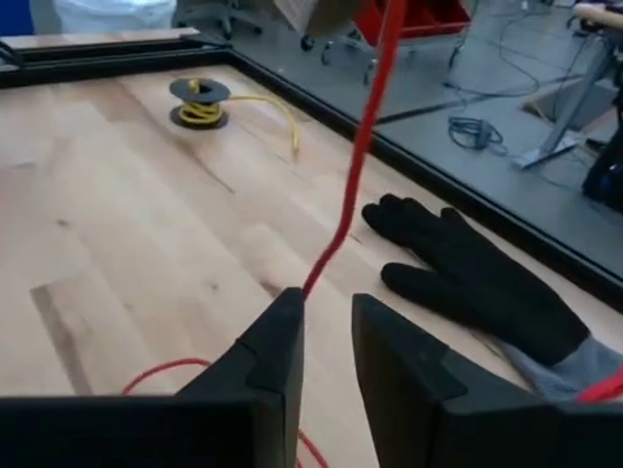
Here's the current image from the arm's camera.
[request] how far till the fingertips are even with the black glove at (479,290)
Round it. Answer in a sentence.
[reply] The along-axis distance from the fingertips to the black glove at (479,290) works out to 7 inches.
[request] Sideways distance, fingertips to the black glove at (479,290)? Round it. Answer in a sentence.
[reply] The off-center distance of the black glove at (479,290) from the gripper centerline is 5 inches right.
